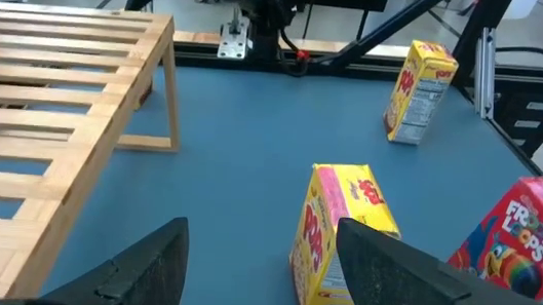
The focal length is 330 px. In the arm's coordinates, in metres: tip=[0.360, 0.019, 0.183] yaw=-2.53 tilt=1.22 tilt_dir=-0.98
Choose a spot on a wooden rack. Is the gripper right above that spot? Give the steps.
Wooden rack: pixel (14, 140)
Spot straight below the gripper: below the picture
Offset right in the picture ≈ -0.127 m
Offset up in the picture ≈ 0.073 m
Picture right, in the arm's axes = (cos(yaw), sin(yaw)) = (cos(-2.53), sin(-2.53)) = (-0.819, -0.574)
Picture up, in the arm's axes = (-sin(yaw), cos(yaw)) = (0.574, -0.819)
Move = offset right × picture right + offset up × picture up = -0.127 × (-0.819, -0.574) + 0.073 × (0.574, -0.819) = (0.146, 0.013) m
Goal = tip + move = (0.360, 0.019) + (0.146, 0.013) = (0.506, 0.032) m
Distance to move = √(0.146² + 0.013²) = 0.147 m
Lined up (within 0.02 m)? 0.147 ≥ 0.02, so no
